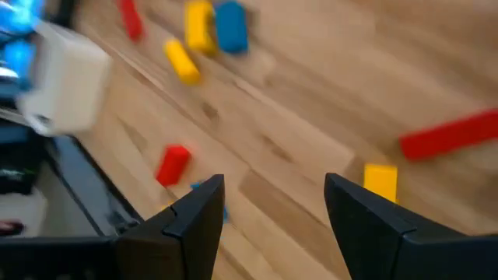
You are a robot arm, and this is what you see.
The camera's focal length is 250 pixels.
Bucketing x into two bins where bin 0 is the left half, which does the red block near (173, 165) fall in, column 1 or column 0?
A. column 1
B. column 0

B

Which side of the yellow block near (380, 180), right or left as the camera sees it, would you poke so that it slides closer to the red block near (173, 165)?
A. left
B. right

B

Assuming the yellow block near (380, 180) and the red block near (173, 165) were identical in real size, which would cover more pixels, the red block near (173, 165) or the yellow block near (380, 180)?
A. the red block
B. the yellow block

B

